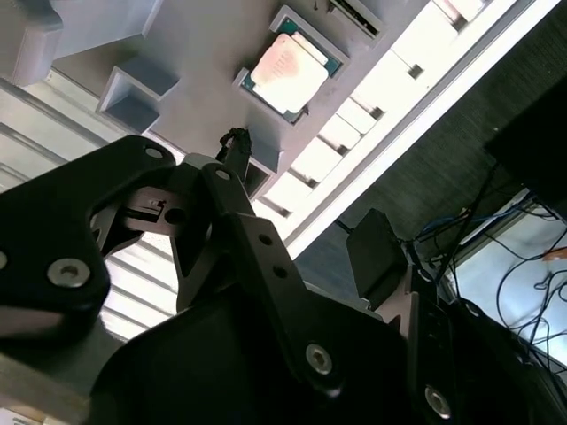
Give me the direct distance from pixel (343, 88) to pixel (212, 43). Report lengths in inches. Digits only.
3.9
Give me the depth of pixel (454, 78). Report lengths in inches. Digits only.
10.1
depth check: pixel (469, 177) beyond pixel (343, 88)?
Yes
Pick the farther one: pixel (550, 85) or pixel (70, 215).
pixel (550, 85)
